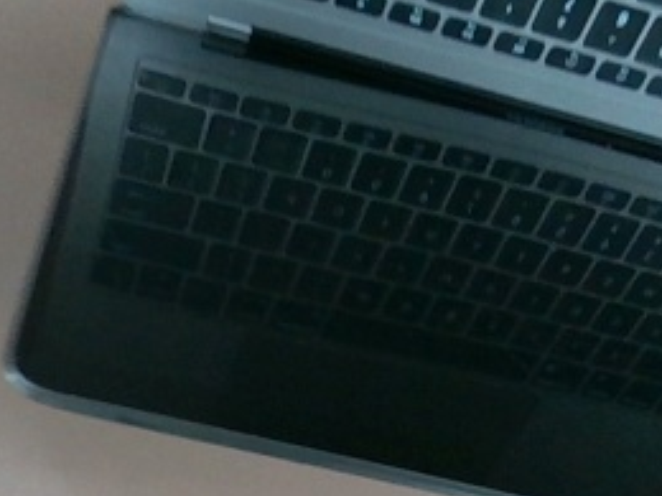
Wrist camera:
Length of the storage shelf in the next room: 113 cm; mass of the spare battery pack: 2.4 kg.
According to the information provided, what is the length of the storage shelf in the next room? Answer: The storage shelf in the next room is 113 cm long.
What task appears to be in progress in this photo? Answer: Possibly viewing or handling a laptop
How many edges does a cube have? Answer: Twelve edges
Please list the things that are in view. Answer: The photo shows an open laptop with dark keys and a dark, glossy panel, on a plain pale brownish surface.
Find the depth of the surface at (253, 113). A rough figure will do. Answer: 30 centimetres
In this picture, how far from the camera is the surface at (571, 375)? A rough figure will do. Answer: 23 centimetres
Estimate the distance between the camera and the screen seen at (429, 288). A rough figure will do. Answer: 24 centimetres
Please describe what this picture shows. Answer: The picture is a slightly blurry close view of part of an open laptop, with rows of dark keys visible above and a dim keyboard pattern on the dark panel below, against a plain brownish surface.
